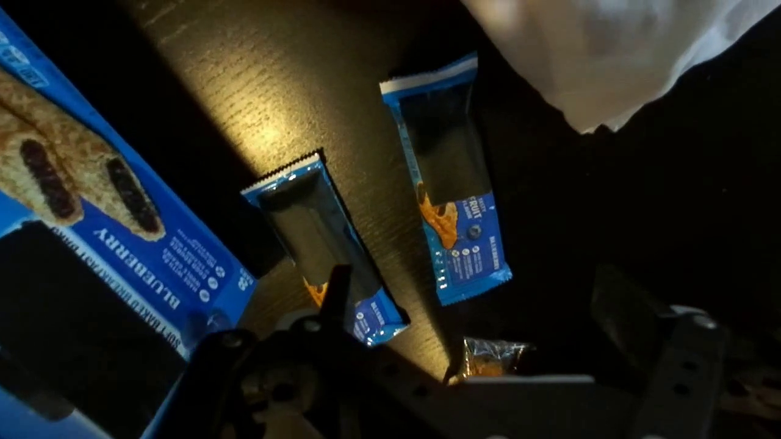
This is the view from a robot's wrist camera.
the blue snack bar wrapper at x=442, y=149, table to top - 1.5 cm
